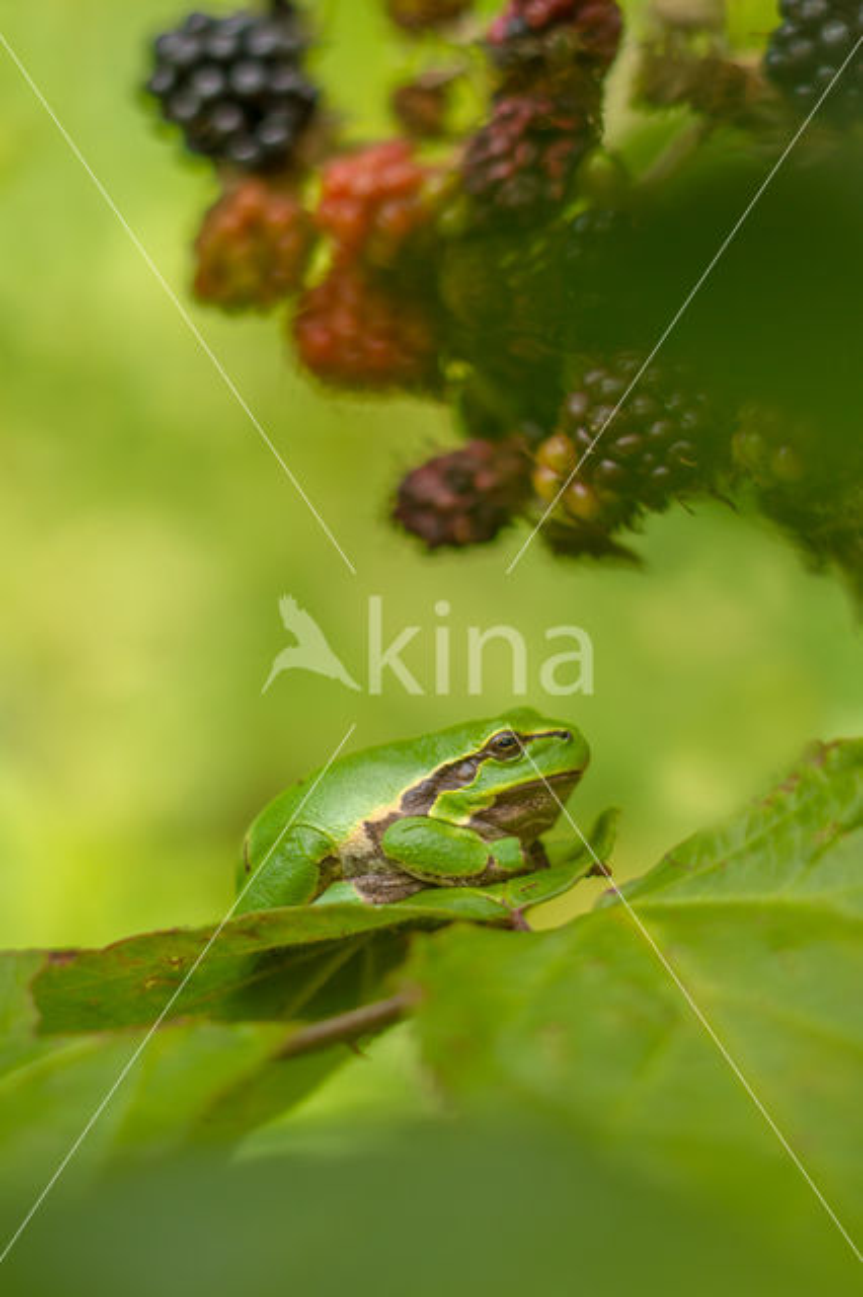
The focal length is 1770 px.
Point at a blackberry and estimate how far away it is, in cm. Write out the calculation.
Pixel: (626, 446)
Endpoints: (535, 491), (708, 406)
Apparent span = sqrt((708 - 535)^2 + (491 - 406)^2) = 193 px
Actual span: about 2.1 cm
Distance = focal length * actual span / apparent span = 1770 * 2.1 / 193 = 19.3 cm
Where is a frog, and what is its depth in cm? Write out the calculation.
Pixel: (418, 813)
Endpoints: (240, 874), (588, 756)
Apparent span = sqrt((588 - 240)^2 + (874 - 756)^2) = 367 px
Actual span: about 4.2 cm
Distance = focal length * actual span / apparent span = 1770 * 4.2 / 367 = 20.3 cm
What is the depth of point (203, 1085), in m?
0.144
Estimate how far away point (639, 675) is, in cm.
26.8
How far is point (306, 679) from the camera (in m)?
0.305
